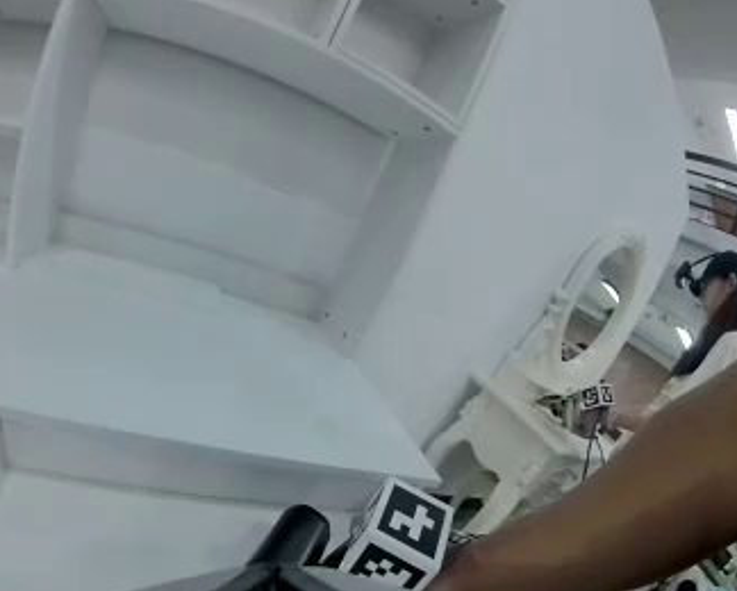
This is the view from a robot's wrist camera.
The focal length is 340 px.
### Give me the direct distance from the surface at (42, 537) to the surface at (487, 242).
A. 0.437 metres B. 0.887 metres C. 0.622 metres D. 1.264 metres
D

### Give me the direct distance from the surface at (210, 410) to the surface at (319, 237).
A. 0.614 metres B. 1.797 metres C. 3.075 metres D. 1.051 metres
A

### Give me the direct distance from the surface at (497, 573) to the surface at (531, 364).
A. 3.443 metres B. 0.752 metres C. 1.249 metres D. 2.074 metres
C

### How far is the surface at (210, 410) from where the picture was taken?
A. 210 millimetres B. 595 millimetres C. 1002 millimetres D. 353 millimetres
D

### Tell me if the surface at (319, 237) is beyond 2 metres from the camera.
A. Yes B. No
B

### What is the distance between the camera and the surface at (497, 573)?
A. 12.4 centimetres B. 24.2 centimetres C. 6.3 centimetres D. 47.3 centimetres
B

